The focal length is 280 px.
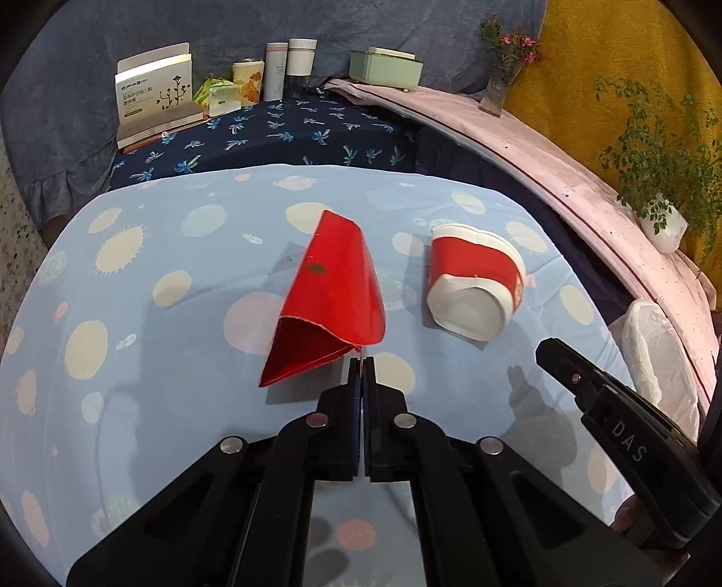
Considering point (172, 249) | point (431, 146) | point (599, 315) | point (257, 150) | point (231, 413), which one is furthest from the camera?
point (431, 146)

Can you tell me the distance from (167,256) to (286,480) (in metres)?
0.214

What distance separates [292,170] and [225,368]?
0.242 metres

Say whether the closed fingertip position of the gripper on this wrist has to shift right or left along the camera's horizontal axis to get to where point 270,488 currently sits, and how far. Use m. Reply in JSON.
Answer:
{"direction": "left", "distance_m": 0.021}

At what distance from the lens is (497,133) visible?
0.545m

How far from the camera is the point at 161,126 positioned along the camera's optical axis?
15.48 inches

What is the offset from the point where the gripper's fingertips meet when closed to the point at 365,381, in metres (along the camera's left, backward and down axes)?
(-0.002, 0.027, -0.001)

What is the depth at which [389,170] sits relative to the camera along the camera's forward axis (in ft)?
2.260

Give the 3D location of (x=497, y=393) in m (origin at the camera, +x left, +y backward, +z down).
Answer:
(-0.091, -0.163, 0.068)

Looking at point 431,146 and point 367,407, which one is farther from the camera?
point 431,146

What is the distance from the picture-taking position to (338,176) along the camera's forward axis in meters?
0.299

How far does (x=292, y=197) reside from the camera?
257mm

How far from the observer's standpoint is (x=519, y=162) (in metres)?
0.404

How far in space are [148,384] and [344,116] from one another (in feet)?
2.251

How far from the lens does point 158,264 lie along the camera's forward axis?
184 mm

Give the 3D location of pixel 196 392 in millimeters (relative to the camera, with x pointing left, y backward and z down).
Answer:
(95, -132, 57)

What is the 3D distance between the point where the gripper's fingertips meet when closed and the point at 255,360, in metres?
0.066

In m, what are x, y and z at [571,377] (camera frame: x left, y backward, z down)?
(-0.116, -0.116, 0.047)

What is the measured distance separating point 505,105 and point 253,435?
1353 mm

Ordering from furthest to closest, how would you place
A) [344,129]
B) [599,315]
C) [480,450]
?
[344,129]
[599,315]
[480,450]

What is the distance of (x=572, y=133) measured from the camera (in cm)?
70.7

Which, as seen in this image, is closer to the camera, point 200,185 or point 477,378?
point 477,378

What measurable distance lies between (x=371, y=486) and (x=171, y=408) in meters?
0.120

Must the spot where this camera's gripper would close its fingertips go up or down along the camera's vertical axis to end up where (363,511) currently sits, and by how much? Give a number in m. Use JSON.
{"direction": "down", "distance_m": 0.077}

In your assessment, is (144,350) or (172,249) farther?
(172,249)

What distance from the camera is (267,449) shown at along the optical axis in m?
0.069

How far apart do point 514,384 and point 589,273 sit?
18.46 inches
